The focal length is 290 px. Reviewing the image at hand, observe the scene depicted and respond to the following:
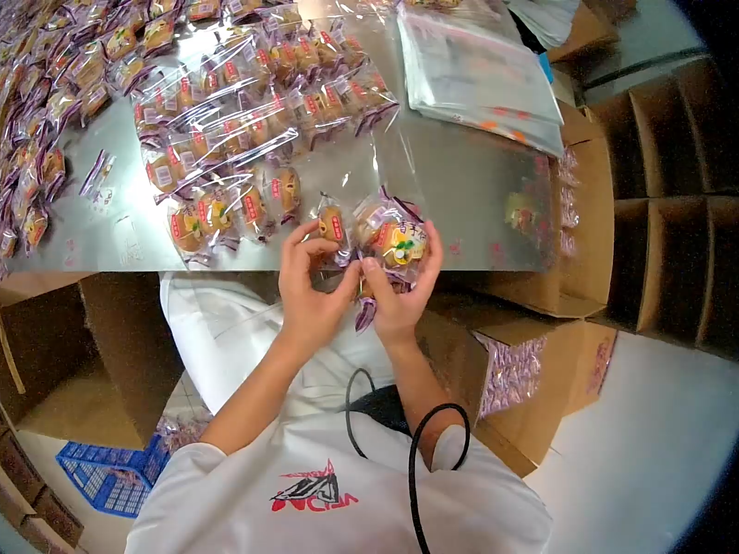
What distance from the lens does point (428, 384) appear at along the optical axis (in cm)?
36.5

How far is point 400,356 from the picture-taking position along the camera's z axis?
13.55 inches

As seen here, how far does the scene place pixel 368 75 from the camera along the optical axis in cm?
32.0

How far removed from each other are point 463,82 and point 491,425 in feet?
3.19

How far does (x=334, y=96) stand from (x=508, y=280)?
25.12 inches

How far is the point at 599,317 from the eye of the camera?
72.5 cm

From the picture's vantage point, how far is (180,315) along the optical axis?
41.4 cm

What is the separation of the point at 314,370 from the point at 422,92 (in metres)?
0.51

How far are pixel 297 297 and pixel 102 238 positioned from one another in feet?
1.11

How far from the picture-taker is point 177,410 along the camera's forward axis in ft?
3.05

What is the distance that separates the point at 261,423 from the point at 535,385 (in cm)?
88.8

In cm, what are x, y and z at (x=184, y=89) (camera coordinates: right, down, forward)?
(-22.8, -24.3, 24.6)

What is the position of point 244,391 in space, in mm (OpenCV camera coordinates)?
(-155, 147, 316)

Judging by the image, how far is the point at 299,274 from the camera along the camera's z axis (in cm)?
30.2

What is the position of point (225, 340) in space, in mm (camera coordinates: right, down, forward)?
(-244, 111, 436)

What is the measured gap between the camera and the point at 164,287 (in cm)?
40.3

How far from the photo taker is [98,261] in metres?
0.29
